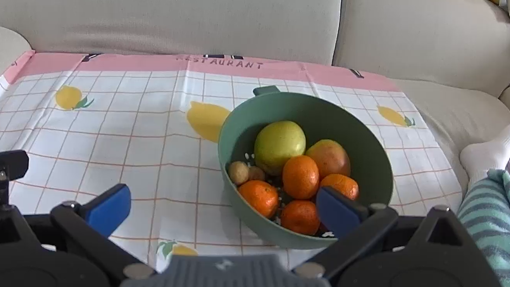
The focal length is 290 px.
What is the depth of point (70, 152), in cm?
36.1
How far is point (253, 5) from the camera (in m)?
0.593
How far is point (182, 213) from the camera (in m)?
0.312
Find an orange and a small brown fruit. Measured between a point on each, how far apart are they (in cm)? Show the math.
Orange: at (300, 172), depth: about 29.9 cm
Small brown fruit: at (238, 170), depth: about 31.6 cm
Offset across the image: about 6.6 cm
Depth offset = 31.6 - 29.9 = 1.7 cm
Distance = sqrt(offset across the image^2 + depth offset^2) = sqrt(6.6^2 + 1.7^2) = 6.8 cm
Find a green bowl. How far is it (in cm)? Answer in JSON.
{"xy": [321, 119], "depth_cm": 37.0}
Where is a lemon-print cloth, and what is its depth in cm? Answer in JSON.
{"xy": [95, 122], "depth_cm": 40.9}
